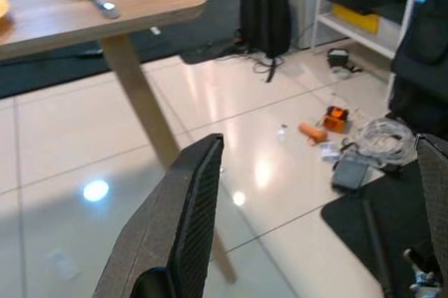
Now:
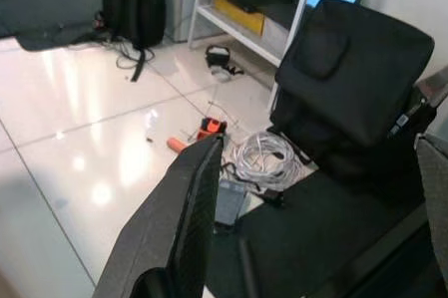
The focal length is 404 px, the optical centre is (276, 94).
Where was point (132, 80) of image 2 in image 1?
[266, 81]
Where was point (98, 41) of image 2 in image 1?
[238, 53]
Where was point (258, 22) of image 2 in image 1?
[373, 22]
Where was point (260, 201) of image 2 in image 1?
[382, 174]
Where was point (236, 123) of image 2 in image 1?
[357, 111]
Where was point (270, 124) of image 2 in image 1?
[388, 111]
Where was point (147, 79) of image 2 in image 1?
[278, 80]
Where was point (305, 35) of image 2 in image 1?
[416, 26]
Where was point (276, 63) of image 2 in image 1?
[391, 55]
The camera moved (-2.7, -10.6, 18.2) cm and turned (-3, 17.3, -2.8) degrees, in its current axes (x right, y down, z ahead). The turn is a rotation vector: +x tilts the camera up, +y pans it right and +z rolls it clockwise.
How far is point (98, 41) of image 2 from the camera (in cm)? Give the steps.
In image 1: (238, 53)
Lens distortion: small
Without the rotation = (238, 53) rotated by (3, -17.3, 2.8) degrees = (109, 22)
Shift in y = 22 - 41 = -19 px
Pixels from centre = 22 - 94 = -72 px
Depth = (focal length * move down - pixels from centre * move ahead) / shift = (404 * (-10.6) - (-72) * 18.2) / (-19) = (-4282.4 - (-1310.4)) / (-19) = -2972 / (-19) = 156.4 cm
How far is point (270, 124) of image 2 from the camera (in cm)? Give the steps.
In image 1: (388, 111)
Lens distortion: small
Without the rotation = (388, 111) rotated by (3, -17.3, 2.8) degrees = (263, 92)
Shift in y = 92 - 124 = -32 px
Pixels from centre = 92 - 94 = -2 px
Depth = (focal length * move down - pixels from centre * move ahead) / shift = (404 * (-10.6) - (-2) * 18.2) / (-32) = (-4282.4 - (-36.4)) / (-32) = -4246 / (-32) = 132.7 cm
